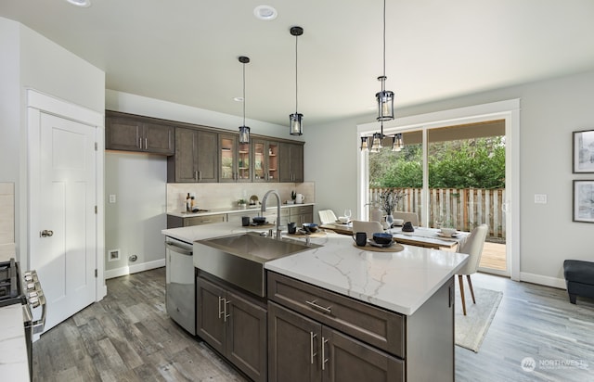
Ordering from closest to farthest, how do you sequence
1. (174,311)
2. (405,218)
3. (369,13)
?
(369,13) → (174,311) → (405,218)

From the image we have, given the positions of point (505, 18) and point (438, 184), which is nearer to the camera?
point (505, 18)

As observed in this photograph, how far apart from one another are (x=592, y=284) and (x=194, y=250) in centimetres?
402

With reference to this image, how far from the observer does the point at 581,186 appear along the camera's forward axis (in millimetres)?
3391

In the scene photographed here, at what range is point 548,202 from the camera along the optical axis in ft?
11.9

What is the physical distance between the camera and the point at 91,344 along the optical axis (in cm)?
240

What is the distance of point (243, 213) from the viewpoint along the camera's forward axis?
5039mm

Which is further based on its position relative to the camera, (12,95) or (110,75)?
(110,75)

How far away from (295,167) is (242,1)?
4334mm

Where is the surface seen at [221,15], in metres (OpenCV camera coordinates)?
(-0.60, -1.38, 2.21)

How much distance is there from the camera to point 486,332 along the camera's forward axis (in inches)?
101

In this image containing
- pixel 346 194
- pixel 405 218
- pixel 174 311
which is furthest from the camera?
pixel 346 194

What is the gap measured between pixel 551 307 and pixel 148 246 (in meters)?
5.28

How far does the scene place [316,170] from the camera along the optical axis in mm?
6254

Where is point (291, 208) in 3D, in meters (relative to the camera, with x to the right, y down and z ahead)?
(-0.10, 0.35, 5.77)

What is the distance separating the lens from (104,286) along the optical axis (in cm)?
335

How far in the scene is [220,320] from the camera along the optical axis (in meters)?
2.05

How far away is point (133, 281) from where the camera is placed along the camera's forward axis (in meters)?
3.88

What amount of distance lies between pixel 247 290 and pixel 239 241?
72cm

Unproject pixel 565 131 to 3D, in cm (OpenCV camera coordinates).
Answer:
(335, -75, 349)

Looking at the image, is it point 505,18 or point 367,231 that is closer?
point 505,18

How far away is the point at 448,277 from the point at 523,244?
3.28m

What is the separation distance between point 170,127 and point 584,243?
18.8ft
